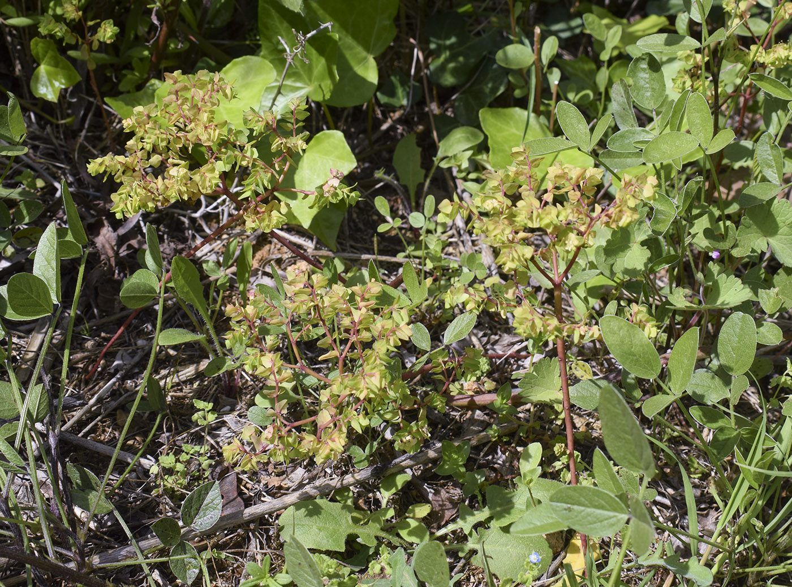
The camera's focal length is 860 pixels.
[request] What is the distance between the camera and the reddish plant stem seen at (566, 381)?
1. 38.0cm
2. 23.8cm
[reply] 1
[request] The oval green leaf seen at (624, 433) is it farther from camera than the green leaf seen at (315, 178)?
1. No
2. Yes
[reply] 1
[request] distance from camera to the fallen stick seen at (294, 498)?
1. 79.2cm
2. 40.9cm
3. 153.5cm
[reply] 2
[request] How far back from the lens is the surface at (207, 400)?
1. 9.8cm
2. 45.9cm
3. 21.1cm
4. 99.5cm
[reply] 2
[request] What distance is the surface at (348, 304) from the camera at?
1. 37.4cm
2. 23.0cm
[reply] 1
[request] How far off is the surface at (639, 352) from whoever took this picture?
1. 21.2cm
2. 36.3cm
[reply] 2
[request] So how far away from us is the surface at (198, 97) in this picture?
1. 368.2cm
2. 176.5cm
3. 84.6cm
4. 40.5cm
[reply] 4
